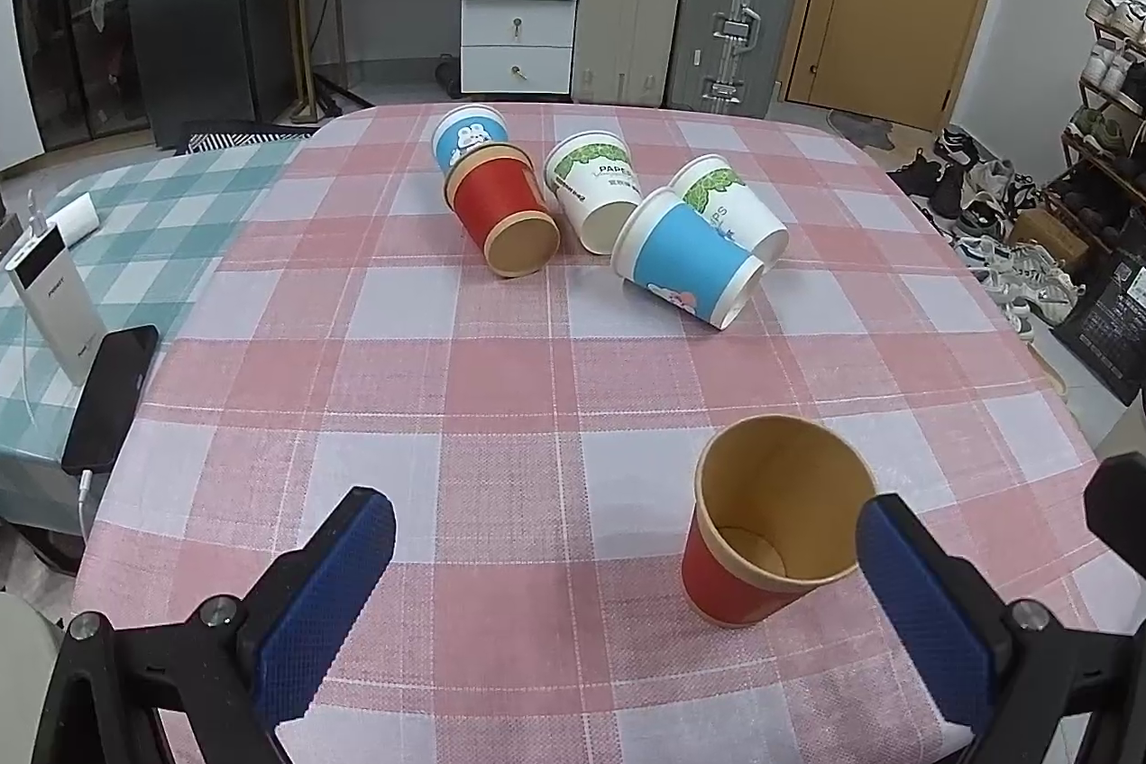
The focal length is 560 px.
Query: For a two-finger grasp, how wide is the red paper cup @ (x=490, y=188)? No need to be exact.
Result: 2 in.
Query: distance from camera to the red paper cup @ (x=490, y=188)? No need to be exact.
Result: 15 in.
